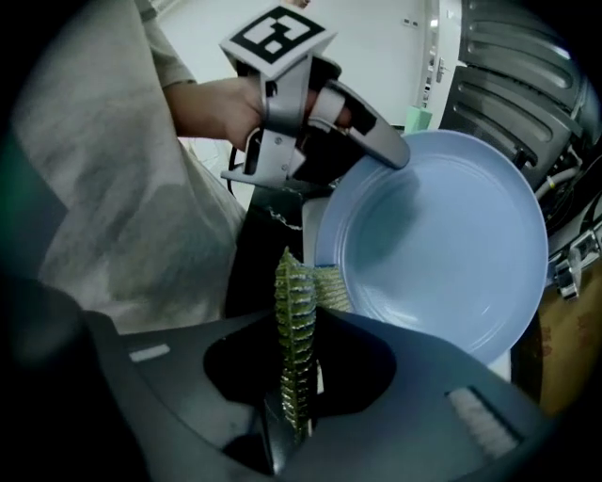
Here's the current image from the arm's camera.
How far away from the viewer does the surface at (261, 122) sit? approximately 9.7 cm
How far away from the viewer does the surface at (412, 208) sit? approximately 13.0 cm
How far away from the viewer does the surface at (415, 296) sit? approximately 13.3 cm
How far away from the viewer does the surface at (323, 123) sit? approximately 9.5 cm
How far away from the viewer does the surface at (225, 286) sit? approximately 16.6 cm
How far away from the viewer does the surface at (381, 276) sit? approximately 15.0 cm
